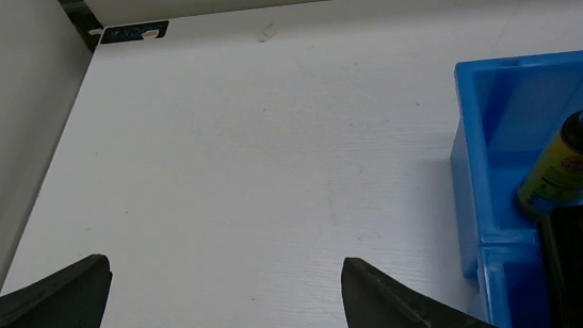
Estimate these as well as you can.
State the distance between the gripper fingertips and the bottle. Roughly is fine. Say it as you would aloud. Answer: twenty-nine centimetres
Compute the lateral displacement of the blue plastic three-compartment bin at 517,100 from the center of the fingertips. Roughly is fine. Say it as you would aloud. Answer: right by twenty-three centimetres
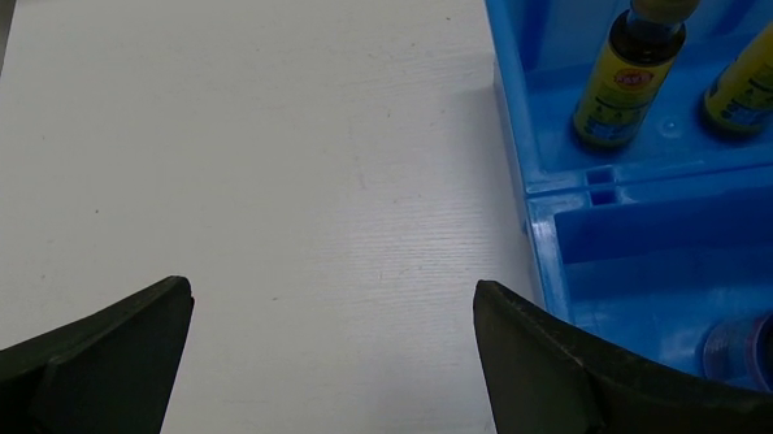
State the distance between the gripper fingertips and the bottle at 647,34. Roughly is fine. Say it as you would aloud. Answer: twenty-two centimetres
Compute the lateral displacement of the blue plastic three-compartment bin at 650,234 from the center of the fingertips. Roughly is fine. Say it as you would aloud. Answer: right by eighteen centimetres
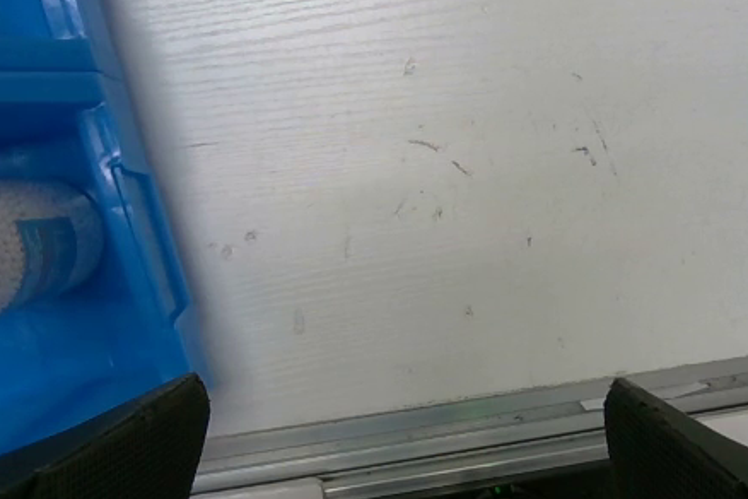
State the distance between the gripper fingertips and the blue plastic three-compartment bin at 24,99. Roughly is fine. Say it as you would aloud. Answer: twenty centimetres
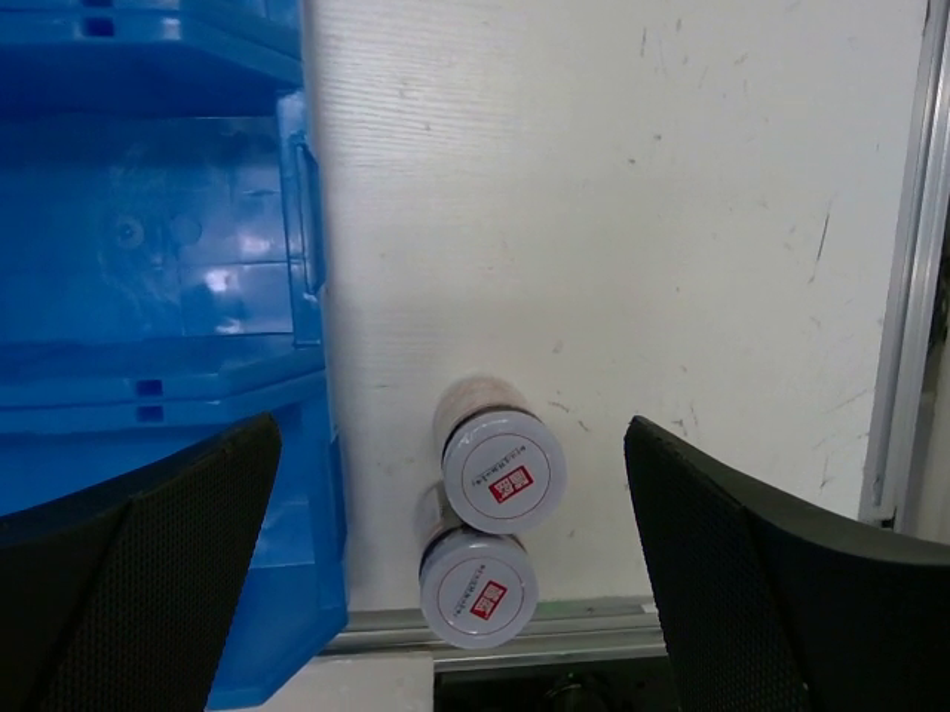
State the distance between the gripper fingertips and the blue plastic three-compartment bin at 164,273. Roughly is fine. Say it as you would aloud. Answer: twenty-seven centimetres
